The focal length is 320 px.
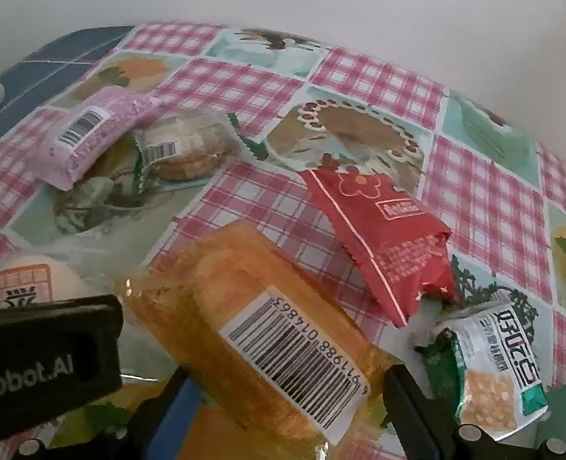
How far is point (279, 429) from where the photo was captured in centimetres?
8.2

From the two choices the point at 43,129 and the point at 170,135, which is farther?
the point at 43,129

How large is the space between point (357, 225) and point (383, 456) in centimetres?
9.7

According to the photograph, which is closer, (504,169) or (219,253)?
(219,253)

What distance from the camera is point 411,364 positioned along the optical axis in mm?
132

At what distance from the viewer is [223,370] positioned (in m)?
0.091

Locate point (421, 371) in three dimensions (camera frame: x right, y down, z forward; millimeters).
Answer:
(65, 65, 130)

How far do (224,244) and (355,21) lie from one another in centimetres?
33.6

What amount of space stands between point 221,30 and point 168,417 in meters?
0.368

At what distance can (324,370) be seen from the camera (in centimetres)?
9.0

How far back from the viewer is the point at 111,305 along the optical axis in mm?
59

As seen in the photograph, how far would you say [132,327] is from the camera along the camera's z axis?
0.130m

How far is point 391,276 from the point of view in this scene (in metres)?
0.110

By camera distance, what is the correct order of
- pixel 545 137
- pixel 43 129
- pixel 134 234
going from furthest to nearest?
pixel 545 137, pixel 43 129, pixel 134 234

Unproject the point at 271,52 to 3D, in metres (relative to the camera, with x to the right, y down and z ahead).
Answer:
(-0.012, -0.181, 0.291)

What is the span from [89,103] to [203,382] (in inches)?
7.89

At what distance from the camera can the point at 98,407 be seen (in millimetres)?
105

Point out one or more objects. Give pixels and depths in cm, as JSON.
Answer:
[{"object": "orange-wrapped cake", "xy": [262, 326], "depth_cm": 9.5}, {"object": "red packet", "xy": [388, 238], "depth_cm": 11.6}]
